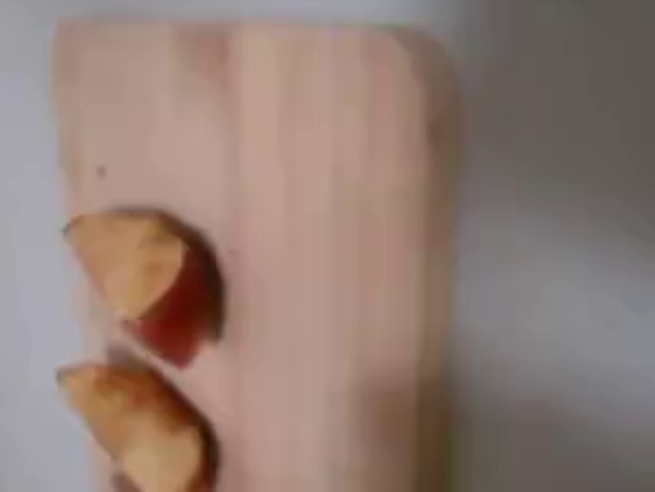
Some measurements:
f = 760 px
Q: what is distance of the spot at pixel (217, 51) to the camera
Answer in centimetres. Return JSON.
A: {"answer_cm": 9.6}
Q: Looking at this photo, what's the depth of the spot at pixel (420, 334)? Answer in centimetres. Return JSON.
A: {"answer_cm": 8.5}
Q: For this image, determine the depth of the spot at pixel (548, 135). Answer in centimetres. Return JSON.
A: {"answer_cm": 7.6}
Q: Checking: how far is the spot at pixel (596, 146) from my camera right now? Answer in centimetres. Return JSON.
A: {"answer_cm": 7.3}
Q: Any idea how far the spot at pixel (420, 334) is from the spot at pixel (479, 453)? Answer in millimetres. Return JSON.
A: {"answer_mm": 16}
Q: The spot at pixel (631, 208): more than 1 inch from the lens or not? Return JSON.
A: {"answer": true}
